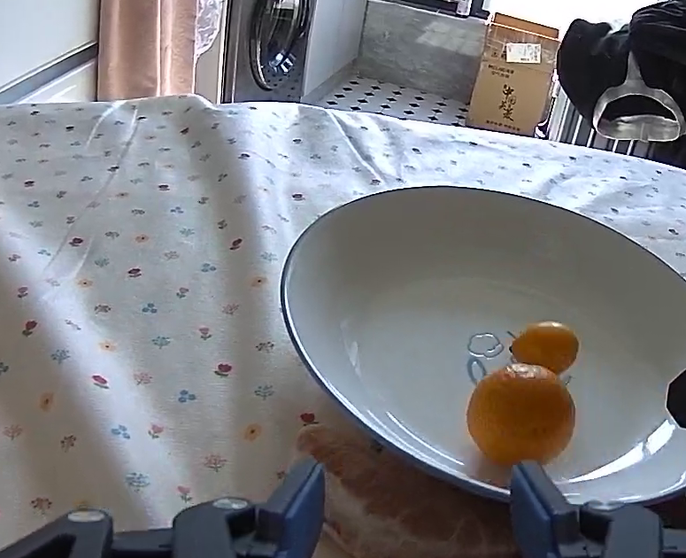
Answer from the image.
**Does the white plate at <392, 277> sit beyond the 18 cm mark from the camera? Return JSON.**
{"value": true}

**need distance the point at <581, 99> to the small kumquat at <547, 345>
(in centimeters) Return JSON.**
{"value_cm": 107.6}

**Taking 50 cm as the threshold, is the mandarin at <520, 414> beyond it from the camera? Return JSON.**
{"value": false}

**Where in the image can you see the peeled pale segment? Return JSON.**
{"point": null}

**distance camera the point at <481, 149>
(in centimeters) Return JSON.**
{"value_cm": 50.2}

